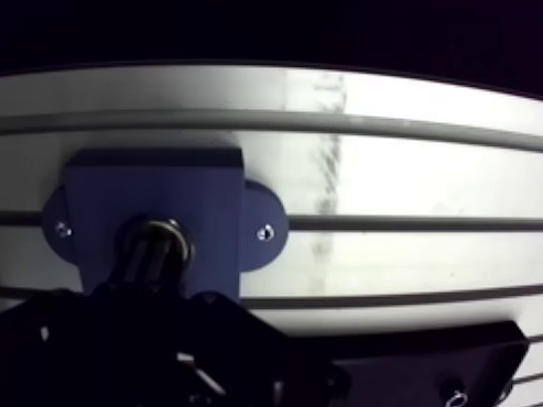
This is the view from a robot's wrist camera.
> what is distance of point <426, 239> to the camera
Roughly is fine.
0.22 metres
> What distance is point <355, 392> from the camera at? Roughly is fine.
0.26 metres
> What's the depth of point <204, 69> in this frame? Roughly is fine.
0.17 metres
> depth from camera for point <364, 142>
Roughly is fine.
0.19 metres
